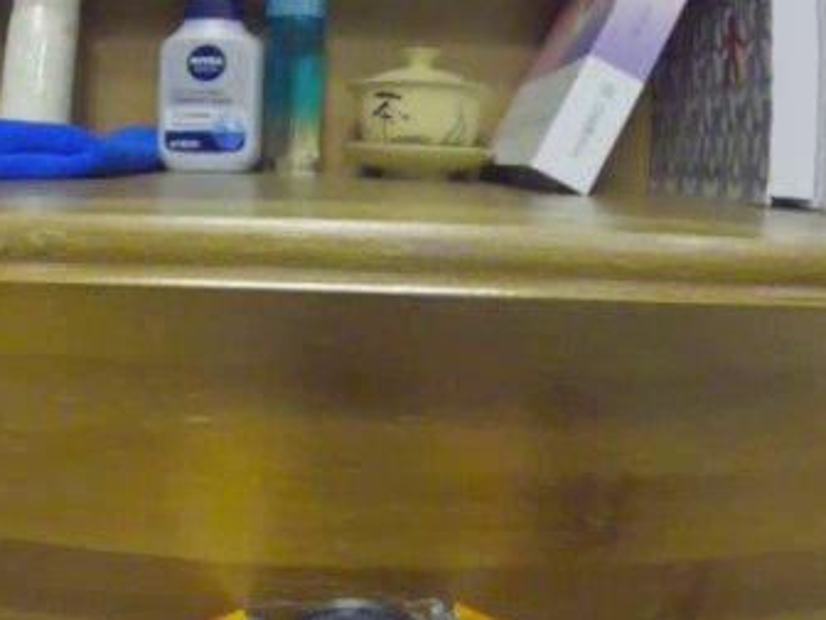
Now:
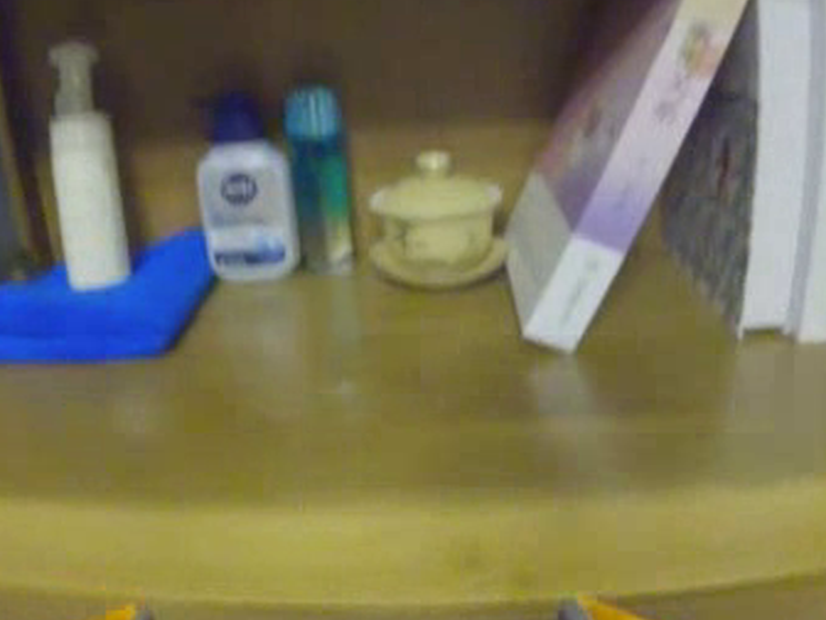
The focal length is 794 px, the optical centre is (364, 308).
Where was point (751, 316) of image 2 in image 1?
[776, 183]
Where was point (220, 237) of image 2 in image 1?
[175, 115]
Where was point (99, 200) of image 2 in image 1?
[49, 57]
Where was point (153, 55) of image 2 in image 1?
out of view
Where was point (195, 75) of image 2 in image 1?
out of view
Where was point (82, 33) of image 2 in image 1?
out of view
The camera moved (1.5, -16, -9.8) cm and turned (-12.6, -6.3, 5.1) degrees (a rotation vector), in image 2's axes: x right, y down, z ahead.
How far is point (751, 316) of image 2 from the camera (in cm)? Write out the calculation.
Same point in image 1: (776, 183)
Lens distortion: too large to triangulate
Estimated depth: about 38.9 cm
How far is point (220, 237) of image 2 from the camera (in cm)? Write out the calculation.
Same point in image 1: (175, 115)
Lens distortion: too large to triangulate
Estimated depth: about 51.2 cm
